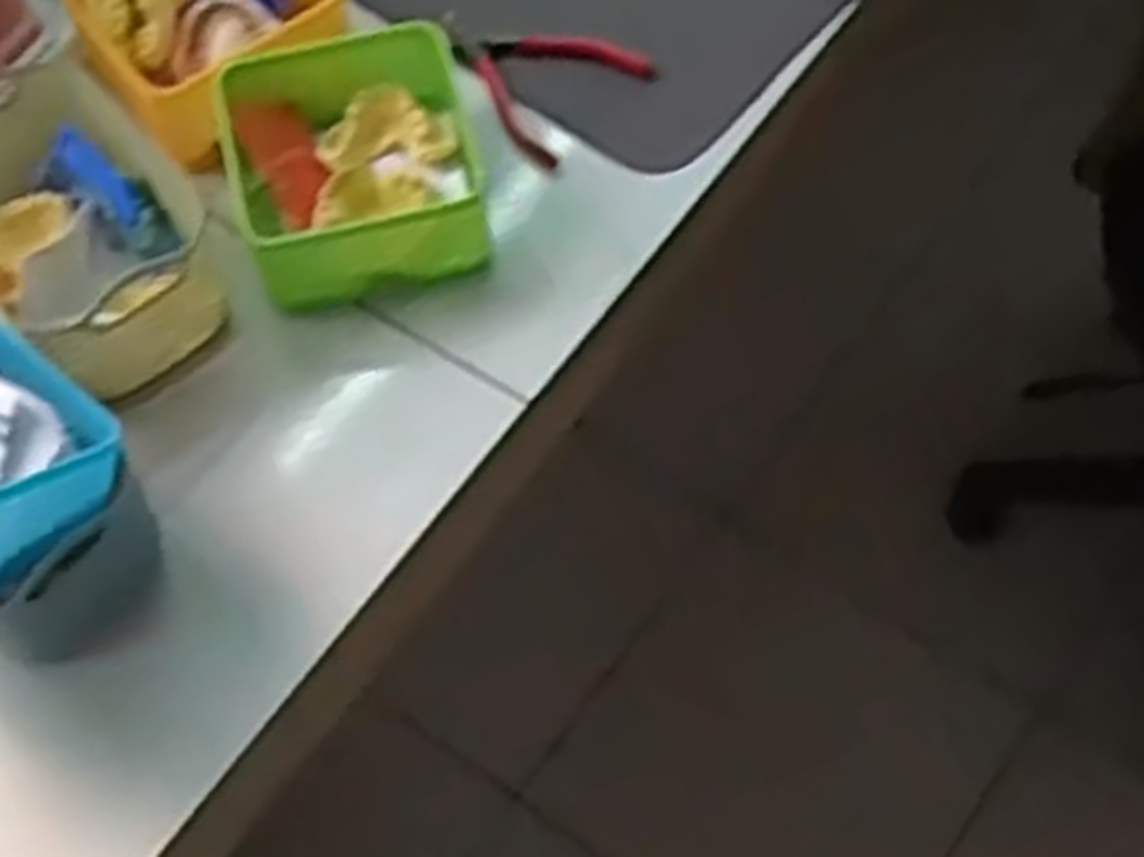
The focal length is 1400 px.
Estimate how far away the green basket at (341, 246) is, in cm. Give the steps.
Edges: (325, 39), (383, 292)
Real size ≈ 14.5 cm
Size in pixels = √((383 − 325)² + (292 − 39)²) = 260 px
Distance = focal length × real size / size in pixels = 1400 × 14.5 / 260 = 78.1 cm
